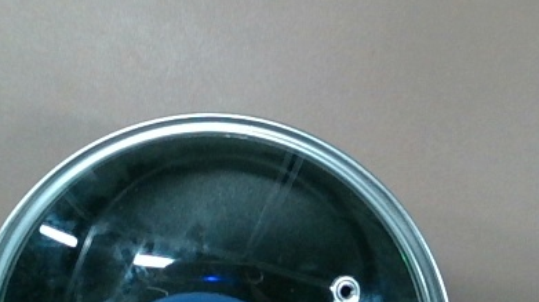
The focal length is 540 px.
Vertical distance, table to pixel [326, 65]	0.00 m
